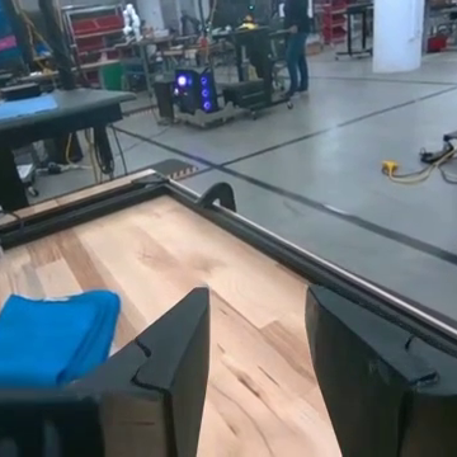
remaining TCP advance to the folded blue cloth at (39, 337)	0.282 meters
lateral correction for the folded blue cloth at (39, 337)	left: 0.205 meters
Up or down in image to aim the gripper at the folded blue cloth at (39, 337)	down
